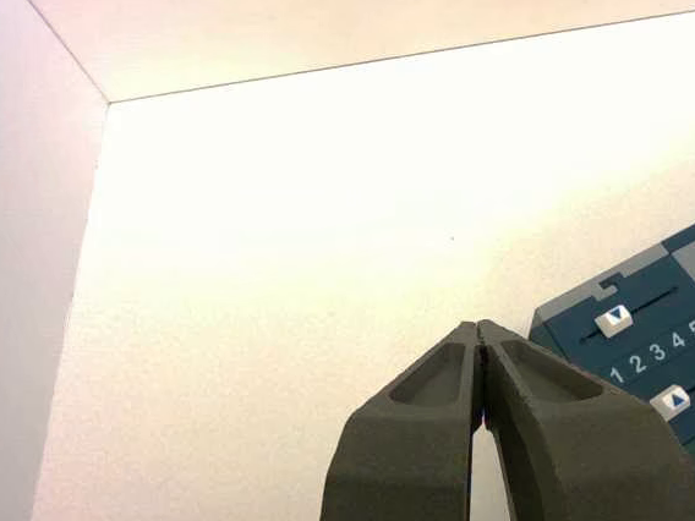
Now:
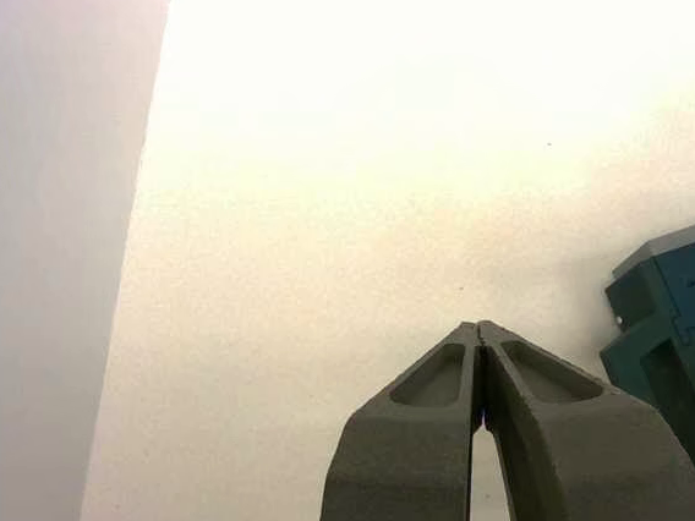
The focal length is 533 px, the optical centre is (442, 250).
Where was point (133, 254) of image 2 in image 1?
[58, 409]
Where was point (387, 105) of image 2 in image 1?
[299, 227]
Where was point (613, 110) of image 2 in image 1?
[506, 198]
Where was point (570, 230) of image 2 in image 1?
[483, 313]
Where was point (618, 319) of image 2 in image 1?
hidden
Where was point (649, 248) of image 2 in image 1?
[539, 315]
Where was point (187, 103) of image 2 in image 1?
[111, 254]
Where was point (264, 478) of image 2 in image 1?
out of view
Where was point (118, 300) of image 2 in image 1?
[41, 458]
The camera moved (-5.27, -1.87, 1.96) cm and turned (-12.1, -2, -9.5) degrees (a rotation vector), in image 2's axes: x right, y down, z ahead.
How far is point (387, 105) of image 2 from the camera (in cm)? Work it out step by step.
In image 1: (299, 227)
Lens distortion: small
Corrected for the turn = (299, 227) rotated by (12.1, 2, 9.5) degrees = (329, 90)
Parallax in x = 329 - 387 = -58 px
Pixels from centre = 329 - 442 = -113 px
Depth = (focal length × move right - pixels from centre × move ahead) / parallax = (533 × (-5.27) - (-113) × 1.96) / (-58) = (-2808.91 - (-221.48)) / (-58) = -2587.43 / (-58) = 44.6 cm
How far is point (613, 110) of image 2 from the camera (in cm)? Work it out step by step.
In image 1: (506, 198)
Lens distortion: small
Corrected for the turn = (506, 198) rotated by (12.1, 2, 9.5) degrees = (546, 94)
Parallax in x = 546 - 613 = -67 px
Pixels from centre = 546 - 442 = 104 px
Depth = (focal length × move right - pixels from centre × move ahead) / parallax = (533 × (-5.27) - 104 × 1.96) / (-67) = (-2808.91 - 203.84) / (-67) = -3012.75 / (-67) = 45.0 cm
